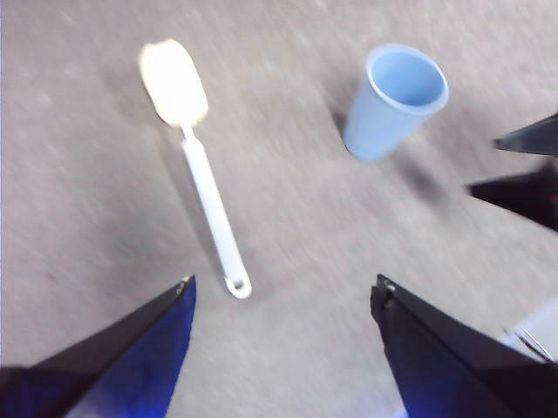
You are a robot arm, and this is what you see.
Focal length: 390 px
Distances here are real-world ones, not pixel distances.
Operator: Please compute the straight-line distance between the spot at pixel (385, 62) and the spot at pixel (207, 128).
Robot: The segment joining the spot at pixel (385, 62) and the spot at pixel (207, 128) has a length of 204 millimetres.
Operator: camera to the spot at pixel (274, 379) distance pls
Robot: From the viewpoint of this photo, the spot at pixel (274, 379) is 342 millimetres away.
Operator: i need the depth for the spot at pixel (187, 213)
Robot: The distance from the camera to the spot at pixel (187, 213) comes out to 393 millimetres.
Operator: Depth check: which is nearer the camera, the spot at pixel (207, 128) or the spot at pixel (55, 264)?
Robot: Measured from the camera, the closer of the spot at pixel (207, 128) and the spot at pixel (55, 264) is the spot at pixel (55, 264).
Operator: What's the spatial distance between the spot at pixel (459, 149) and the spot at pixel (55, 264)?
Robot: The spot at pixel (459, 149) and the spot at pixel (55, 264) sit about 470 millimetres from each other.
